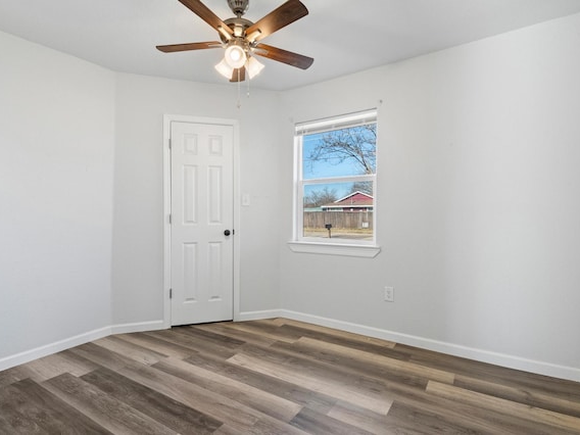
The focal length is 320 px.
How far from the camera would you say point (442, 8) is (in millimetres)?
2071

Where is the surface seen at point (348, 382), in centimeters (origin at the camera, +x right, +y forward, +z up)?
(39, 213, -109)

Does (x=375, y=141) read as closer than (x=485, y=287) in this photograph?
No

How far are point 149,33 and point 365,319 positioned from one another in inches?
116

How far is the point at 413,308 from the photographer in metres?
2.76

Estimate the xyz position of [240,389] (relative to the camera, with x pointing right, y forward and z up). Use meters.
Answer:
(-0.32, 2.03, -1.09)

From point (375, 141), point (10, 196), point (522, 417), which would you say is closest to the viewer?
point (522, 417)

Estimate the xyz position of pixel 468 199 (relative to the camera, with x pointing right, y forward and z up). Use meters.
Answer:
(1.38, 2.52, 0.14)

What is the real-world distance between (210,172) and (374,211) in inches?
65.5

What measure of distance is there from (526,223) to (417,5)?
1643 mm

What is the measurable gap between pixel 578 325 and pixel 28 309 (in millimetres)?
3903

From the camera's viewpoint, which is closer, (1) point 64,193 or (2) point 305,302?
(1) point 64,193

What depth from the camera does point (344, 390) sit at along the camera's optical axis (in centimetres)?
203

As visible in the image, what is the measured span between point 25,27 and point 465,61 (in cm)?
323

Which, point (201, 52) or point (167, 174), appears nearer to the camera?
point (201, 52)

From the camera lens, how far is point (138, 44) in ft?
8.12

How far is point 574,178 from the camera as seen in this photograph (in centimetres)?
216

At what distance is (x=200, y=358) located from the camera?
2.45 meters

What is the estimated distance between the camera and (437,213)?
265cm

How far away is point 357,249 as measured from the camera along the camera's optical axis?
303cm

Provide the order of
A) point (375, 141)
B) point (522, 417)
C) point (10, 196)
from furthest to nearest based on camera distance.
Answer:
point (375, 141), point (10, 196), point (522, 417)

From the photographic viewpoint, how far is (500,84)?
2387 millimetres

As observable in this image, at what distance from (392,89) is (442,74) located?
0.40 meters
